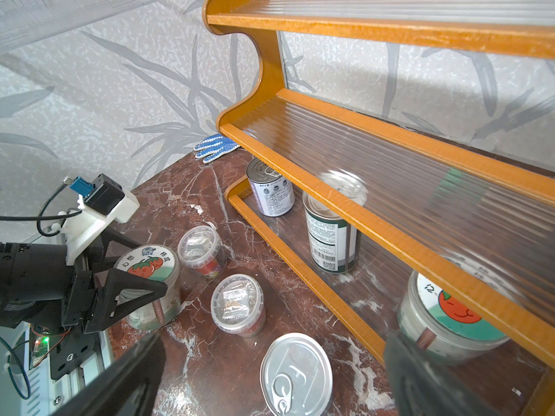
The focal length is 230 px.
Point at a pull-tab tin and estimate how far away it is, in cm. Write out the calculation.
Location: (295, 371)
Endpoints: (260, 374), (332, 374)
Apparent size = 332 − 260 = 72 px
Real size ≈ 7.5 cm
Distance from the camera = focal length × real size / apparent size = 230 × 7.5 / 72 = 24.0 cm
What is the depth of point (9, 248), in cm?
24.0
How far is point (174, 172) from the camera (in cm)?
63.6
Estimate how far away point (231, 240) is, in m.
0.451
